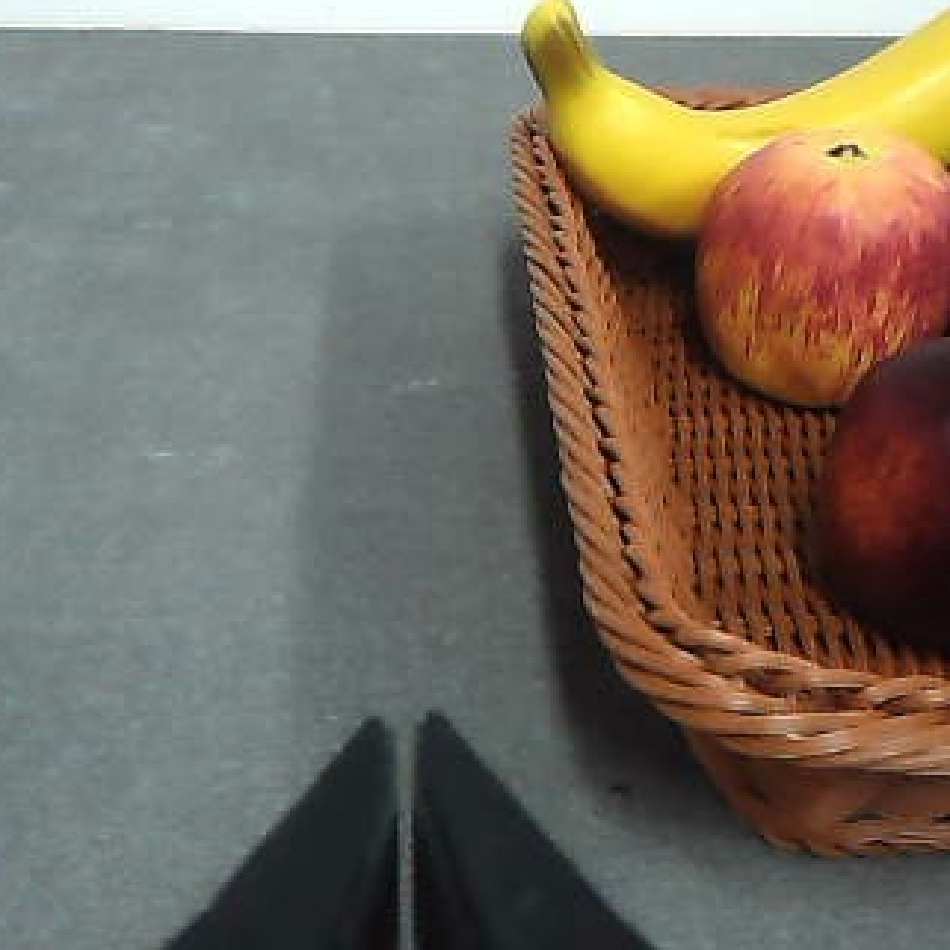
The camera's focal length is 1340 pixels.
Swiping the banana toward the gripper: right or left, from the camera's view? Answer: Left
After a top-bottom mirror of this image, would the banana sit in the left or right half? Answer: Right
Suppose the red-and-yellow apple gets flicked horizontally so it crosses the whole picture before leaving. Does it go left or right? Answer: Left
